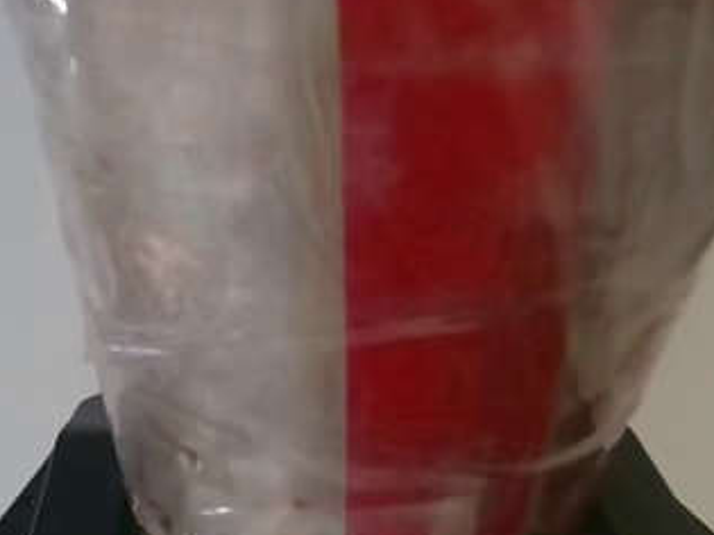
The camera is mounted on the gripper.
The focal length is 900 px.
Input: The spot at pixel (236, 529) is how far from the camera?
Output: 6.4 centimetres
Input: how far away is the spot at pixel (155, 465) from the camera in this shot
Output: 6.6 centimetres
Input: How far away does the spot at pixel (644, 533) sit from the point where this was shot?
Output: 6.8 centimetres
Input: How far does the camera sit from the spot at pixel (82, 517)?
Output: 6.5 centimetres
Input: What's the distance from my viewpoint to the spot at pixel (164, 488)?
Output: 6.5 centimetres
